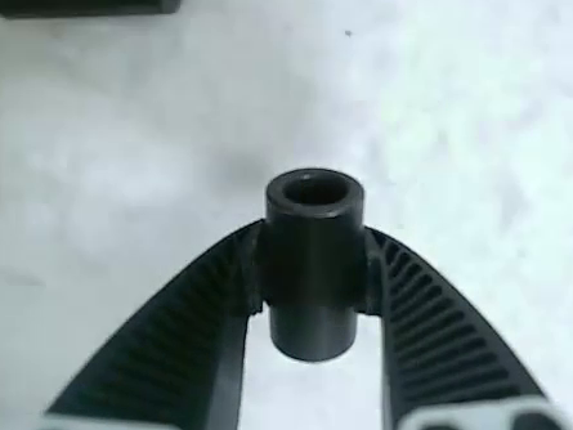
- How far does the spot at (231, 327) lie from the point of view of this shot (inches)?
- 4.2in.
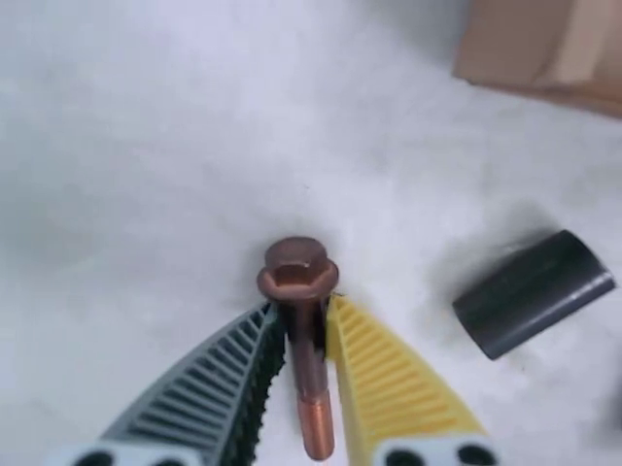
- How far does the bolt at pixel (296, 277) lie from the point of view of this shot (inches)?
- 4.3in.
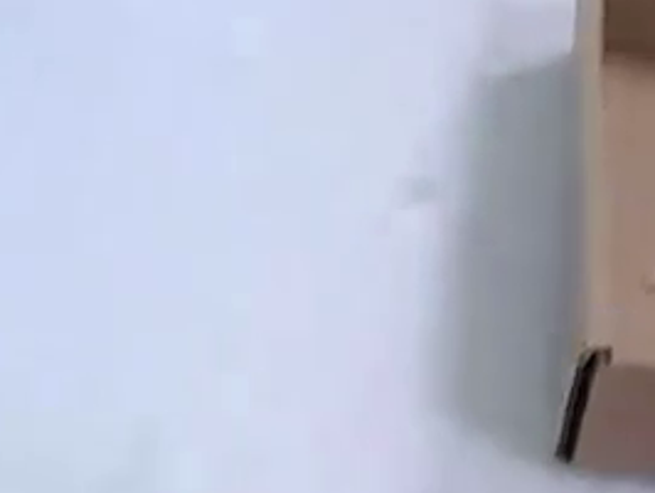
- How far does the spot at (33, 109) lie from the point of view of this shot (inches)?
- 13.6in.
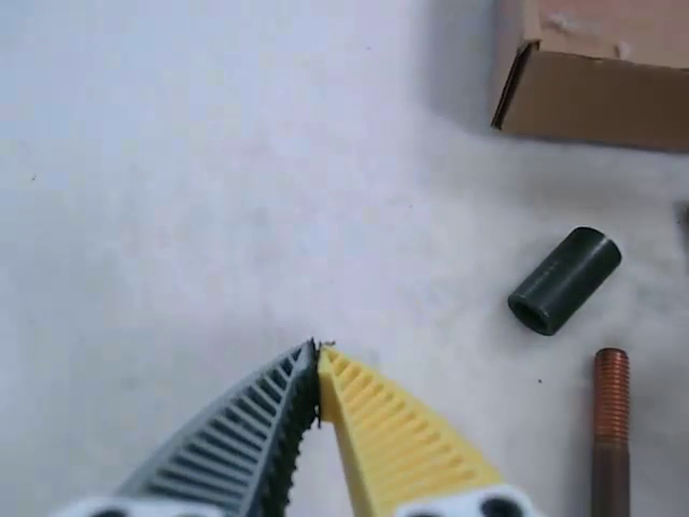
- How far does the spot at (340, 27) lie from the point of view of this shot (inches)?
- 8.3in.
